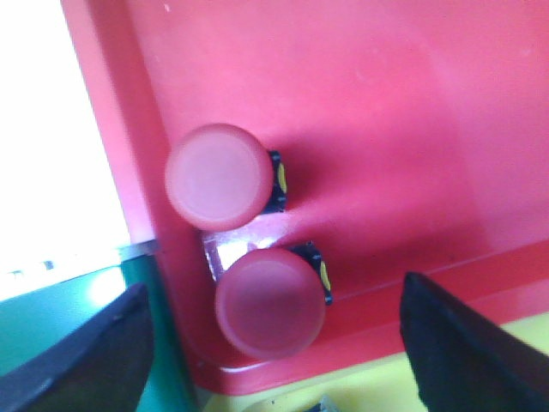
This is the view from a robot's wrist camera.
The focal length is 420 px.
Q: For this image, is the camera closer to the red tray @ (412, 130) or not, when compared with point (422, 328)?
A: no
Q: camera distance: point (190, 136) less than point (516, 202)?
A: yes
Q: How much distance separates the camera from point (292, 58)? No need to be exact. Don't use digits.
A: twenty-one centimetres
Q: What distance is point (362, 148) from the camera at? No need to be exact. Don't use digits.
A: twenty centimetres
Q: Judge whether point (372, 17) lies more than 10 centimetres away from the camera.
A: yes
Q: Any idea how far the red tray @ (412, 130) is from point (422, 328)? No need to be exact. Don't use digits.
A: twelve centimetres
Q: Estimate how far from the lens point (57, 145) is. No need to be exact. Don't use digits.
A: twenty-two centimetres
